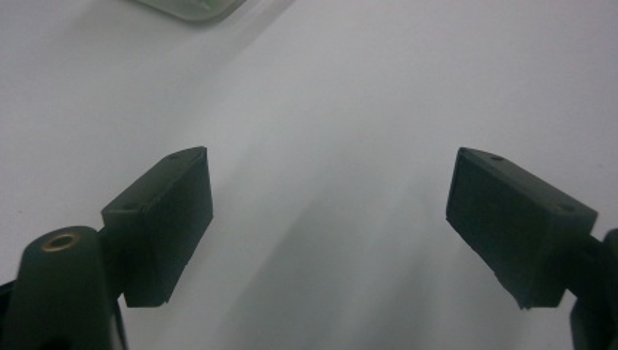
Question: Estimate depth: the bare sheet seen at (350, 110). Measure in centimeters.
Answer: About 15.3 centimeters.

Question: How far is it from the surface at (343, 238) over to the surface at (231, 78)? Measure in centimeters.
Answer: About 10.9 centimeters.

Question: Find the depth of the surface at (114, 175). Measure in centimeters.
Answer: About 15.0 centimeters.

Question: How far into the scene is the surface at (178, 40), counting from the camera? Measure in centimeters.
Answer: About 19.7 centimeters.

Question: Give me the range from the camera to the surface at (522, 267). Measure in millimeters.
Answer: About 71 millimeters.

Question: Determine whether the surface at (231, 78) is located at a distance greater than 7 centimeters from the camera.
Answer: Yes.

